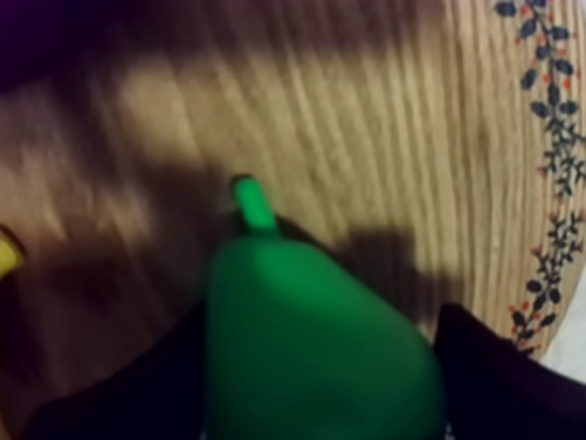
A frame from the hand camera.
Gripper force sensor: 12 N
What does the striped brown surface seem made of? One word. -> Wood
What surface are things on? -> They are on a wood-grain surface with a leafy patterned border.
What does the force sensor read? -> It reads 12 N.
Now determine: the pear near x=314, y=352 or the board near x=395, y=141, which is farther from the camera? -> The board.
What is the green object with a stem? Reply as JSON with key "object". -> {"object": "pear"}
